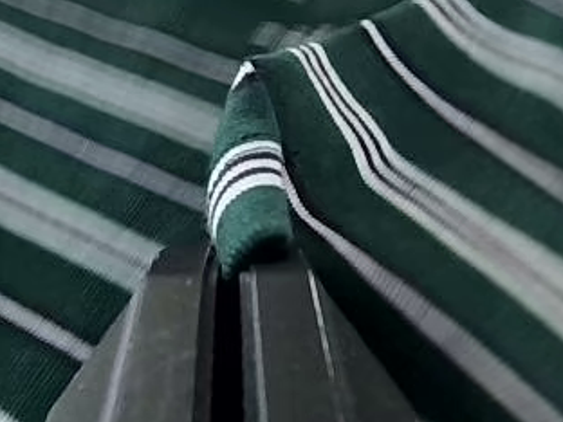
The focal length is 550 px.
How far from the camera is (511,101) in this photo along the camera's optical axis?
121 millimetres

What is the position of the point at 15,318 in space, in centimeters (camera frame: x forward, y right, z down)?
(9.9, -5.0, 2.0)

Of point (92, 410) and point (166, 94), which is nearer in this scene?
point (92, 410)

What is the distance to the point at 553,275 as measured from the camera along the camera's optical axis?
9.7cm

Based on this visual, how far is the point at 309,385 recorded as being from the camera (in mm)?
62

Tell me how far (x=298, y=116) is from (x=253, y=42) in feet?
0.120

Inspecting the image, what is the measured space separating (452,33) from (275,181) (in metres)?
0.064

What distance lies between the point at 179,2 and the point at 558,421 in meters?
0.134

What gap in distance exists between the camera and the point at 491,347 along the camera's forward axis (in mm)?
88

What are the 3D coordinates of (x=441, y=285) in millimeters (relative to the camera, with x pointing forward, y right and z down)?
(95, 27, 13)

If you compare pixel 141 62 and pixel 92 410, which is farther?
pixel 141 62

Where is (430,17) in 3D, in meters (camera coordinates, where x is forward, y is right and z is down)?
(0.135, 0.036, -0.047)

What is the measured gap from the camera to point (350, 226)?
101 mm

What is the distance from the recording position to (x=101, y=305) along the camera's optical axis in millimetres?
103

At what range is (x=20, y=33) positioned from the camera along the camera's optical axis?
0.487 ft

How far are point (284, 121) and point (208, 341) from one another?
0.061m

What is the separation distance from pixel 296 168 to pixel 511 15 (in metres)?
0.070

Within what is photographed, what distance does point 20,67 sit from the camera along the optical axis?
0.141m

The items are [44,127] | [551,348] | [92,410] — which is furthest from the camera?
[44,127]

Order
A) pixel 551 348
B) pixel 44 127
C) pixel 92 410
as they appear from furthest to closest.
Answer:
1. pixel 44 127
2. pixel 551 348
3. pixel 92 410

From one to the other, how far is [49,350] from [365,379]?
6.0 cm

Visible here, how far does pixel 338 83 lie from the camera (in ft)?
0.403

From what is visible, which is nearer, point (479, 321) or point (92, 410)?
point (92, 410)
